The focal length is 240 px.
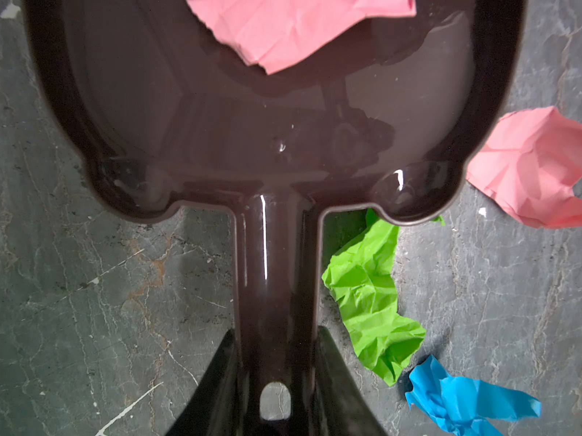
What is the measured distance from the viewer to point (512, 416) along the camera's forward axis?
0.453 feet

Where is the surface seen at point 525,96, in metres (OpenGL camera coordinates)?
(0.115, 0.056, -0.125)

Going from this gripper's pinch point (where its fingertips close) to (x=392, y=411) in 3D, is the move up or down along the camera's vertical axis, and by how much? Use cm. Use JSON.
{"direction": "down", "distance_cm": 7.9}

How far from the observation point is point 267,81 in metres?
0.085

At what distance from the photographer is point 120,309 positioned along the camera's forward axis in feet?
0.473

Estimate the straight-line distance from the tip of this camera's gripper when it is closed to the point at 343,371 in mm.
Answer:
41

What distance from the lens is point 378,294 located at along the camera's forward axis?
0.434ft

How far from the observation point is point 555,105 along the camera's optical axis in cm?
12.7

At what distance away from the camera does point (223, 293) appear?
14.5 centimetres

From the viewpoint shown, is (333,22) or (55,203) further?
(55,203)

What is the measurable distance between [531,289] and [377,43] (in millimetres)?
166

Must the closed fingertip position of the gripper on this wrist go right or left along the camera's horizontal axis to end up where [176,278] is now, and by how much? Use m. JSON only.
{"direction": "left", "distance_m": 0.061}

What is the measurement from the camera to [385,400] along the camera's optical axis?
0.177 m

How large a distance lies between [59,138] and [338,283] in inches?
6.34

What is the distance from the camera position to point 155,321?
0.148 metres

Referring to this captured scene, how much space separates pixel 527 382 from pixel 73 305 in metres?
0.297

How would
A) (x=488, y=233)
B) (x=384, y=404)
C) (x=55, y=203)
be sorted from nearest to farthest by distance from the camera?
(x=55, y=203) < (x=488, y=233) < (x=384, y=404)

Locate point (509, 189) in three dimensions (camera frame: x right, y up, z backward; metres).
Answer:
(0.115, 0.015, -0.135)

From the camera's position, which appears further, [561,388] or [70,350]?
[561,388]

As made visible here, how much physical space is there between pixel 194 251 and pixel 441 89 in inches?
5.27

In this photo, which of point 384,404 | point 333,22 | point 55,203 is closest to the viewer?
point 333,22

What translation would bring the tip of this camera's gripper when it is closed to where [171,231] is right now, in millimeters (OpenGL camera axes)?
(-60, 40, -36)

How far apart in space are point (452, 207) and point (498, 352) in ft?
0.338

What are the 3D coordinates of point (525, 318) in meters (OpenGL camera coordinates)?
(0.145, -0.058, -0.164)

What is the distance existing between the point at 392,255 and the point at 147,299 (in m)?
0.144

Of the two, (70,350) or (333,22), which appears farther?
(70,350)

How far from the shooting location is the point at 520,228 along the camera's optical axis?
14.5cm
